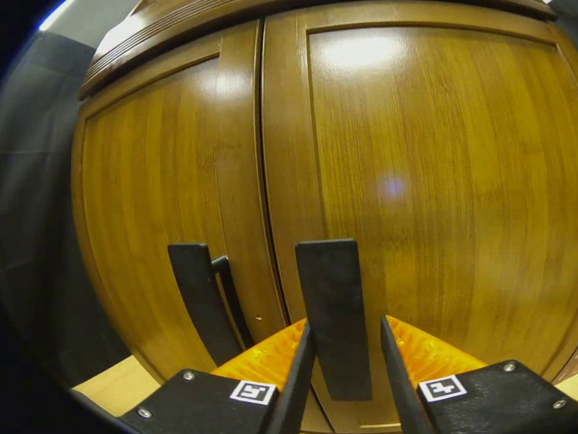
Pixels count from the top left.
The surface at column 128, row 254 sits 21.7 cm from the camera.
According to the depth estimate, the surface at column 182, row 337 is 21.5 cm from the camera.
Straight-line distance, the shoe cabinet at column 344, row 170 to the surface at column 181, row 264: 11.8 cm.
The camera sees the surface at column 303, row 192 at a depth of 15.1 cm.
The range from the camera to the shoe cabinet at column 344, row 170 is 14.2 cm.
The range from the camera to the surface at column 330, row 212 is 14.9 cm.
